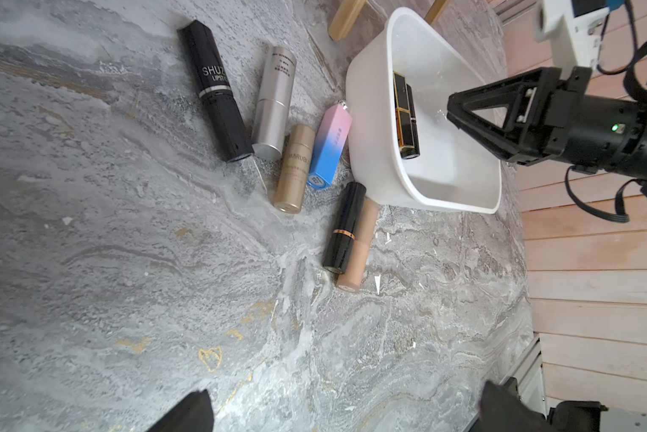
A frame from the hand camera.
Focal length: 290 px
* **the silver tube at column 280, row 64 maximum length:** 8 cm
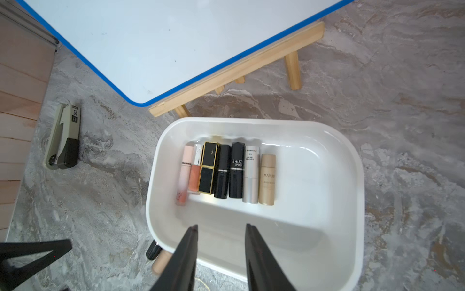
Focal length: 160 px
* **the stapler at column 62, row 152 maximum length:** 14 cm
